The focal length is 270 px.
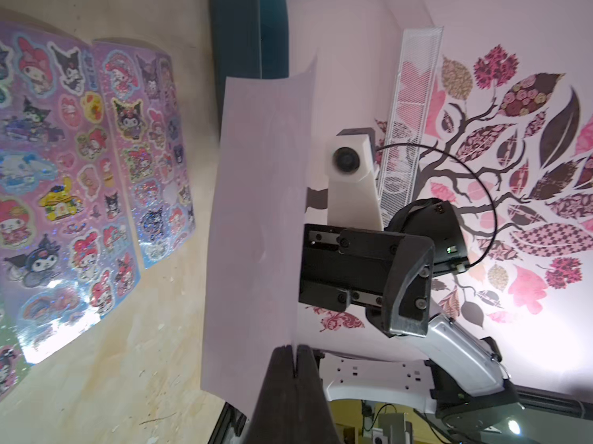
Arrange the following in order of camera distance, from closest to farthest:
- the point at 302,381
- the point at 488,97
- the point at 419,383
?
the point at 302,381 < the point at 419,383 < the point at 488,97

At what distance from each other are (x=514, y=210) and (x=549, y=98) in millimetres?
248

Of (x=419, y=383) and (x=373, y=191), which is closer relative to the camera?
(x=373, y=191)

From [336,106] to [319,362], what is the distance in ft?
1.834

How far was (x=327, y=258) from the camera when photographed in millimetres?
248

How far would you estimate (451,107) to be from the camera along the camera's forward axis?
2.113ft

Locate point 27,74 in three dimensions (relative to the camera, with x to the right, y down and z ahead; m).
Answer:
(-0.138, -0.071, 0.129)

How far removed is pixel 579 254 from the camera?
701 mm

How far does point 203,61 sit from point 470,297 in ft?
2.822

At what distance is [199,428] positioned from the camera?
1.204ft

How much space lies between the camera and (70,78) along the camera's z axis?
151 mm

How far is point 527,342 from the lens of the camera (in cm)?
80.0

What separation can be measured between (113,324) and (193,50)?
265 millimetres

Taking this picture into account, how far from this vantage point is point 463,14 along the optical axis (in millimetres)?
585

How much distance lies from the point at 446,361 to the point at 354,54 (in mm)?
620

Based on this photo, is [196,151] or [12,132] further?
[196,151]

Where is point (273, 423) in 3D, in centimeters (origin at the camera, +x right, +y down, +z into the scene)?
(-0.6, 4.4, 6.3)

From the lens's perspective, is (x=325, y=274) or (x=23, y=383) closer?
(x=23, y=383)

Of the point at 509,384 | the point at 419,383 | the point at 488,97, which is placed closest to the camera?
the point at 509,384

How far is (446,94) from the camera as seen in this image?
63.8 centimetres

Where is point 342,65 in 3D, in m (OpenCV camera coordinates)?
(0.111, -0.363, 0.651)

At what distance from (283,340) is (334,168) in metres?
0.147

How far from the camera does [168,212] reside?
25.3 centimetres
